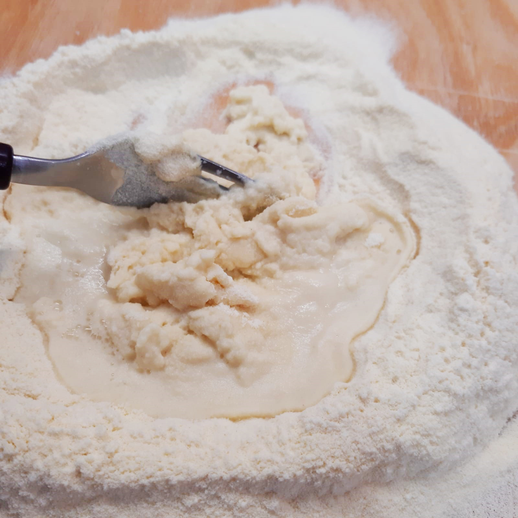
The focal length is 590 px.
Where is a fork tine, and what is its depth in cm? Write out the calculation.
Location: (223, 171)
Edges: (199, 159), (252, 181)
Apparent span = sqrt((252 - 199)^2 + (181 - 159)^2) = 57 px
Actual span: about 2.5 cm
Distance = focal length * actual span / apparent span = 590 * 2.5 / 57 = 25.9 cm
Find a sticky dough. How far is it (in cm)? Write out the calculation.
Location: (213, 277)
Edges: (36, 321), (411, 231)
Apparent span = sqrt((411 - 36)^2 + (321 - 231)^2) = 386 px
Actual span: about 16.5 cm
Distance = focal length * actual span / apparent span = 590 * 16.5 / 386 = 25.2 cm
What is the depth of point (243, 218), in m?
0.265
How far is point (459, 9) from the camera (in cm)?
32.4
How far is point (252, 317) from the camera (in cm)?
24.7
